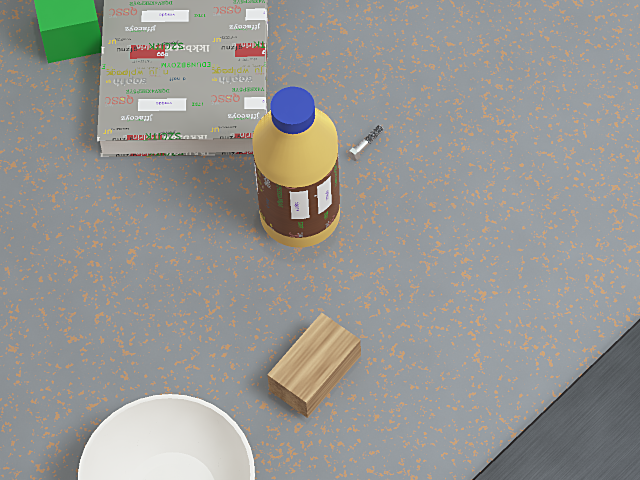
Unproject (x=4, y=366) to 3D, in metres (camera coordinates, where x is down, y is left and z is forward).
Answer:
(0.090, 0.224, 1.563)

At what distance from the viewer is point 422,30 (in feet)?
5.542

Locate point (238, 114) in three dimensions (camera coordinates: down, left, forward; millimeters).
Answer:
(-93, 60, 1629)

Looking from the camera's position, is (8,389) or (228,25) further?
(228,25)

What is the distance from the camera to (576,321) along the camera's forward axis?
1568 mm

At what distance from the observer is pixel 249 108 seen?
163.1 cm

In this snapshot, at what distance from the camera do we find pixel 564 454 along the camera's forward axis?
150.7 cm

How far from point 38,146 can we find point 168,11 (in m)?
0.144

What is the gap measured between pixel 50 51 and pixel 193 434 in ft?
1.108

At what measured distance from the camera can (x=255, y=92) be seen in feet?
5.374

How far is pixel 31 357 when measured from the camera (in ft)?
5.137

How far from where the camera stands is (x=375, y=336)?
1.567m

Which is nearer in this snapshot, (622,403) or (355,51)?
(622,403)

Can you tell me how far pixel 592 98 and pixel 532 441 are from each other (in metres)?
0.291

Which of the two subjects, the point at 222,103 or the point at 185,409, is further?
the point at 222,103

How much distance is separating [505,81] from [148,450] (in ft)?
1.308

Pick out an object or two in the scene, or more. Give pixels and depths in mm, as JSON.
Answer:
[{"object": "bottle", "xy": [297, 170], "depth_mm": 1509}, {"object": "block", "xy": [68, 28], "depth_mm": 1650}]

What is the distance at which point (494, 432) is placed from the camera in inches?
60.20
